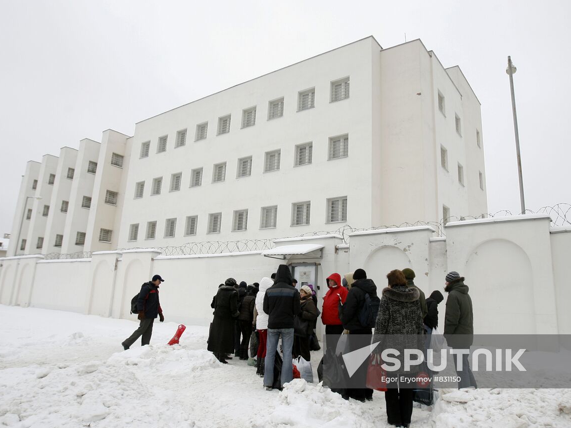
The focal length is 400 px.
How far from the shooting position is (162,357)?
8653 mm

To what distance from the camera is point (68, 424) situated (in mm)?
4698

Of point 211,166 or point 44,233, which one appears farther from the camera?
point 44,233

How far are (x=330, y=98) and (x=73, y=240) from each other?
25.3 meters

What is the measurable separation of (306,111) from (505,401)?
61.3ft

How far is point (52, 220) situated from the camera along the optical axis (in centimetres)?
3667

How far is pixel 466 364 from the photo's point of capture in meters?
6.11

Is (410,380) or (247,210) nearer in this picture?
(410,380)

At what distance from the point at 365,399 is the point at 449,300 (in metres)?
2.06

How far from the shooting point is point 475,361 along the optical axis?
335 inches

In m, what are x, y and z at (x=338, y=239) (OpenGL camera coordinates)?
(1.75, -0.85, -13.14)

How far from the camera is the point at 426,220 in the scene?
1793 cm

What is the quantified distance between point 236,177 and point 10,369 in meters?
18.1

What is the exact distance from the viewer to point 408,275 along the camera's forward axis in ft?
21.6

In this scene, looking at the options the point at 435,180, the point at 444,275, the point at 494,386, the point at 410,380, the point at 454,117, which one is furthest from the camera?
the point at 454,117

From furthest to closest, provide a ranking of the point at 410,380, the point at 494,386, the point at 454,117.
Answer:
1. the point at 454,117
2. the point at 494,386
3. the point at 410,380

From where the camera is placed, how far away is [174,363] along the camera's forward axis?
8.43 m

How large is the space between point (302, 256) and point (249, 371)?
18.5 feet

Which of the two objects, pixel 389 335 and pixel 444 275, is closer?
pixel 389 335

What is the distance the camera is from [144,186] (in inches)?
1157

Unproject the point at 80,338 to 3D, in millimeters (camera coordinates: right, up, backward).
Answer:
(-6355, -3856, -12637)

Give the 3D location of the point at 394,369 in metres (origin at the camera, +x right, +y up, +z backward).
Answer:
(1.42, -2.03, -5.18)

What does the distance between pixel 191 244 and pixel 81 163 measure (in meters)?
17.3
